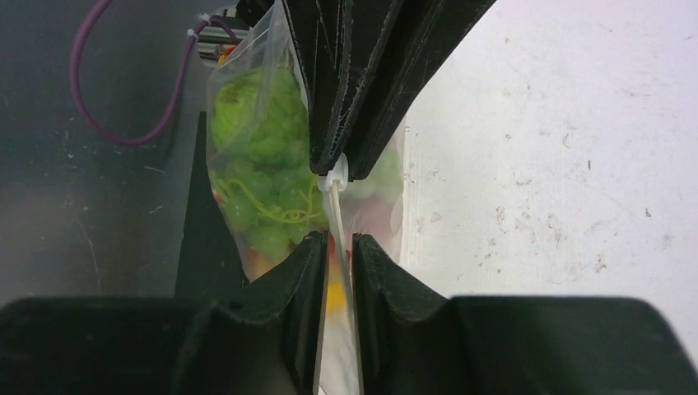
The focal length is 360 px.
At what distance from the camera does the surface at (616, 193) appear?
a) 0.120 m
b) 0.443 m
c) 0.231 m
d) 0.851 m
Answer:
b
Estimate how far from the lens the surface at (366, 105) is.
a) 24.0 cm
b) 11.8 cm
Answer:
b
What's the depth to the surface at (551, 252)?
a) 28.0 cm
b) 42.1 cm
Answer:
b
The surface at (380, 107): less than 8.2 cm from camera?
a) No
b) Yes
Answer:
a
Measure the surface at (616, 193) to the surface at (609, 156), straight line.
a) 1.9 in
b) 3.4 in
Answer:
a
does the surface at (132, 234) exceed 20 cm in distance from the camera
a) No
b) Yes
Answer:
b
